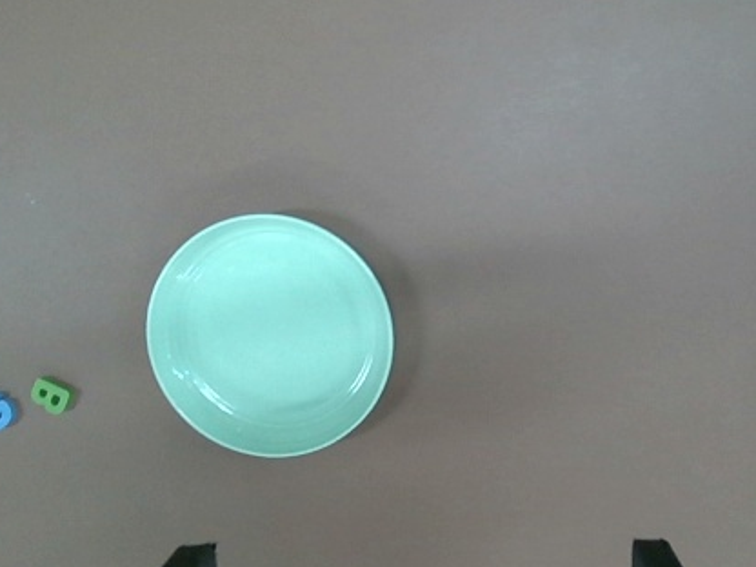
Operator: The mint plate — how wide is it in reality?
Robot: 0.20 meters
